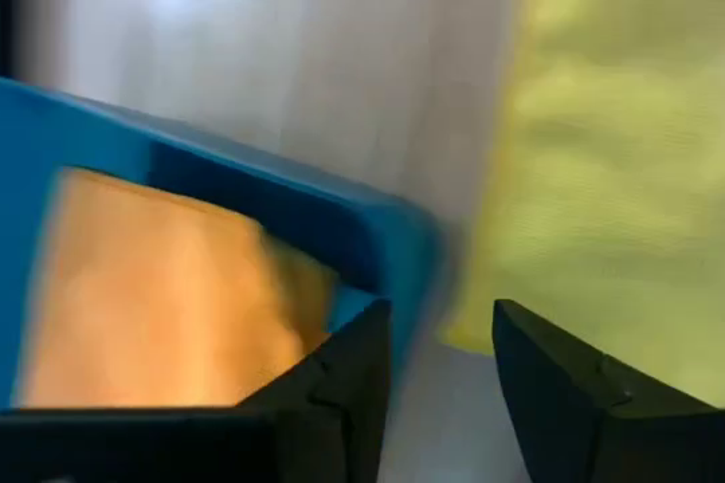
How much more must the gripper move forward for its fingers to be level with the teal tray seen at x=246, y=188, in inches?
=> 3.4 in.
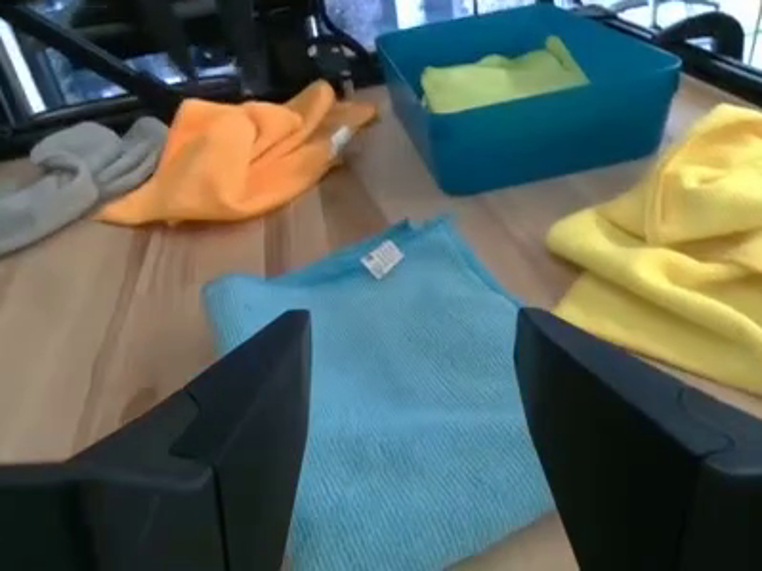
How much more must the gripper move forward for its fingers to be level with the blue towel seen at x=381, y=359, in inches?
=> 6.8 in.
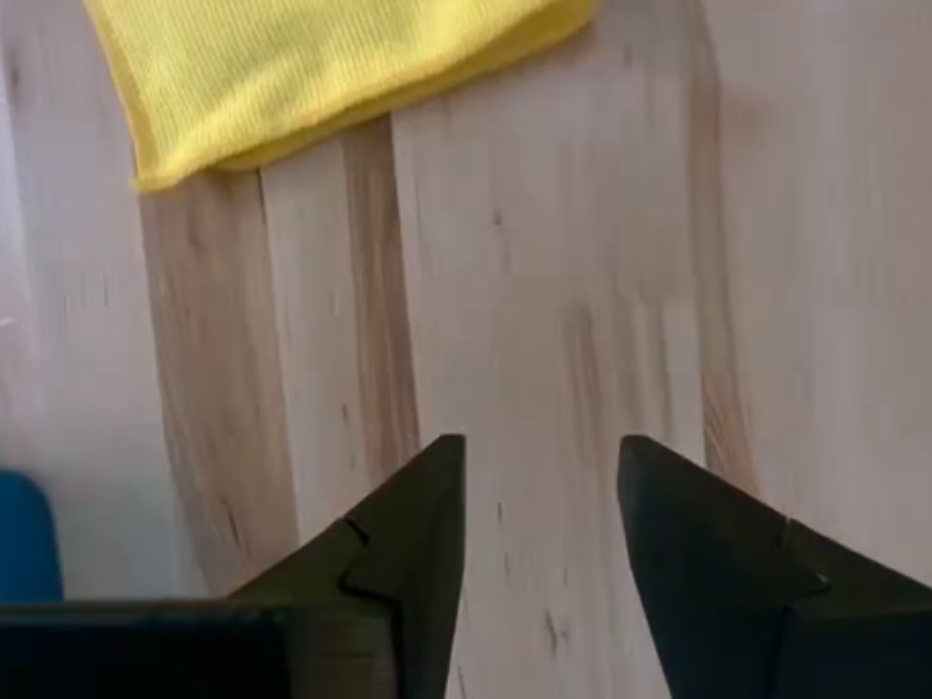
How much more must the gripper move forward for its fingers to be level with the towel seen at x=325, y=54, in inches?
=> 4.9 in.
